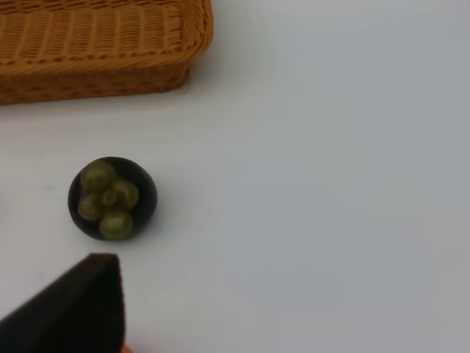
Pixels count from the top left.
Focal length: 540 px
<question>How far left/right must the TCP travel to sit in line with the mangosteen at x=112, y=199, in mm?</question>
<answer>130 millimetres to the left</answer>
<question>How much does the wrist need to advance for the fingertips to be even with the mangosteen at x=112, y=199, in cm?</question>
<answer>25.0 centimetres</answer>
